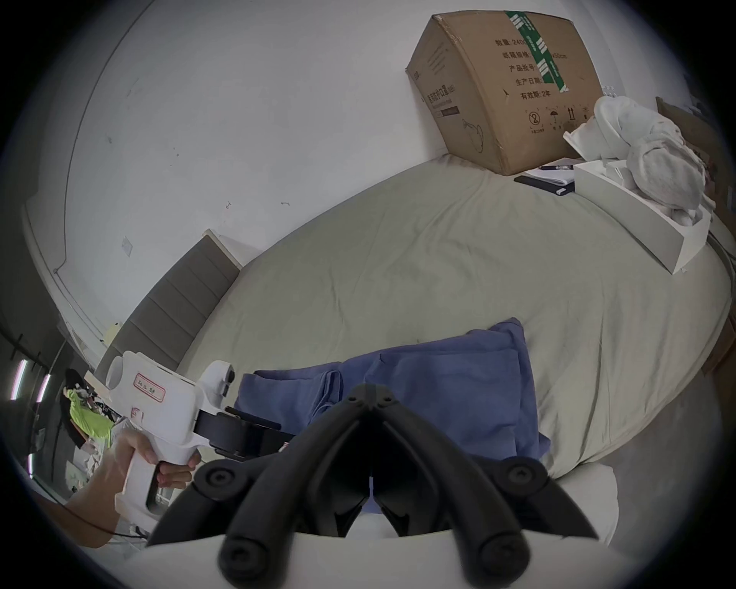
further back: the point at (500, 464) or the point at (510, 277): point at (510, 277)
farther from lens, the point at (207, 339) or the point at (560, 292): point at (207, 339)
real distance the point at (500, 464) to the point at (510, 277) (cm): 27.1
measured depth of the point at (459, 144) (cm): 70.5
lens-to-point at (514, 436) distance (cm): 11.9
